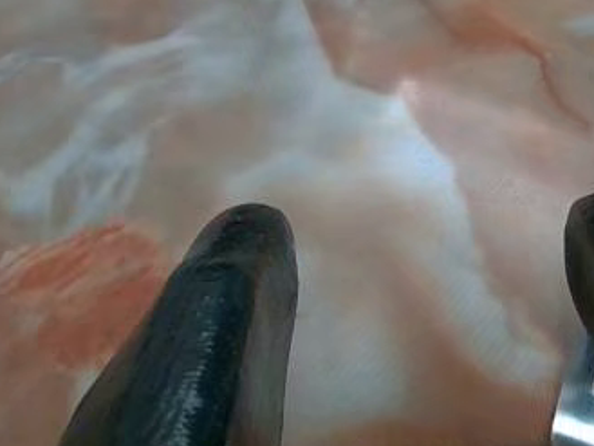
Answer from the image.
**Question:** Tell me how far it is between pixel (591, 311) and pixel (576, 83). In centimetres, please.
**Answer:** ~9.4 centimeters.

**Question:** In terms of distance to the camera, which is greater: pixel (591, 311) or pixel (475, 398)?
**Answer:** Pixel (475, 398).

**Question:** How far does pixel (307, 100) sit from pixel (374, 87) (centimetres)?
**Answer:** ~1.8 centimeters.

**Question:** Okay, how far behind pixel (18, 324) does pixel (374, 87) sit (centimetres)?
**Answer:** ~3.4 centimeters.

